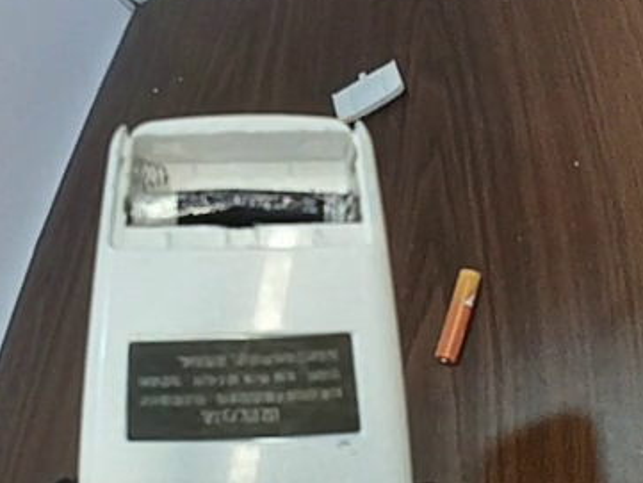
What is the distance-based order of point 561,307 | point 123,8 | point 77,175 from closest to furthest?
point 561,307
point 77,175
point 123,8

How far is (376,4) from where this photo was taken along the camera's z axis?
42.9cm

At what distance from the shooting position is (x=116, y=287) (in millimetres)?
99

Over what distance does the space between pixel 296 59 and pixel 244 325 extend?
15.25 inches

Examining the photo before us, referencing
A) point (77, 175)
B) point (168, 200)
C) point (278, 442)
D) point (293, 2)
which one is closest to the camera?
point (278, 442)

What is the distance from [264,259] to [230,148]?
0.094 feet

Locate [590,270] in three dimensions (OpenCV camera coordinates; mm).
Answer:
(119, 14, 248)

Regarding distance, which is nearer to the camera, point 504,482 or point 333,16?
point 504,482

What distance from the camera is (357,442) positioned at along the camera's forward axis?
89mm

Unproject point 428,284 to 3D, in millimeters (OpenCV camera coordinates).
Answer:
(53, 21, 292)

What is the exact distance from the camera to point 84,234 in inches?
20.20

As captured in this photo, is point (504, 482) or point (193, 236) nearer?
point (193, 236)

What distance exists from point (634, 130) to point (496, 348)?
12.5 cm

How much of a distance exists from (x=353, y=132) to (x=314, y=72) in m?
0.324

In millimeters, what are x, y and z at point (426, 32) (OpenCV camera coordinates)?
(73, -137, 381)

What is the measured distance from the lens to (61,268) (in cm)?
50.9

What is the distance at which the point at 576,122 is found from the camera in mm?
285

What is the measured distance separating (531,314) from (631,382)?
2.18 inches

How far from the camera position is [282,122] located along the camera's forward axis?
12.2cm

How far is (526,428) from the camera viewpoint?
232 mm

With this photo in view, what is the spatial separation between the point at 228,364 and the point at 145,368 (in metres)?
0.014

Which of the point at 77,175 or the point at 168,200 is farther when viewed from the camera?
the point at 77,175

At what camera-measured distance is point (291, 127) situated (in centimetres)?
12.1
